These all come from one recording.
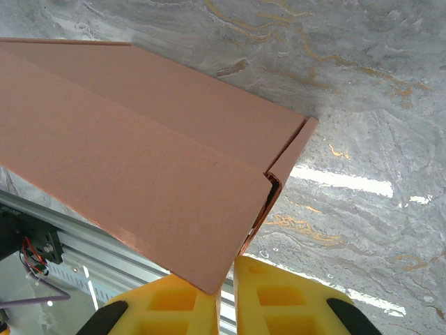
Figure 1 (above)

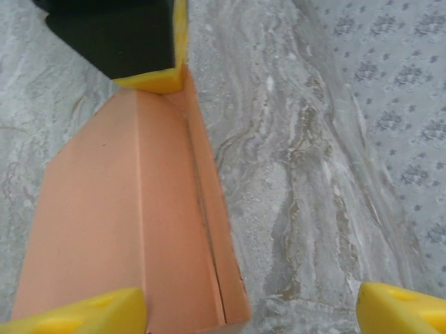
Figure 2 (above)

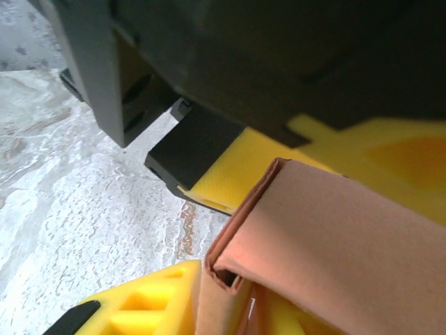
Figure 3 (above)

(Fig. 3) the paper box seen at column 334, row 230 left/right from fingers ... 28 millimeters to the right
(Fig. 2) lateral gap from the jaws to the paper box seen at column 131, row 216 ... 47 millimeters to the left
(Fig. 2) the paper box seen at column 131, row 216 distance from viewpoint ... 120 millimeters
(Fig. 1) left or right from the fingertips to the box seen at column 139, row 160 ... Left
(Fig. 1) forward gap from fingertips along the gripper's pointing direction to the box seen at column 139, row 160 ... 12 millimeters
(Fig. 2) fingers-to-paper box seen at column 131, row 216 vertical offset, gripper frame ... 9 millimeters up
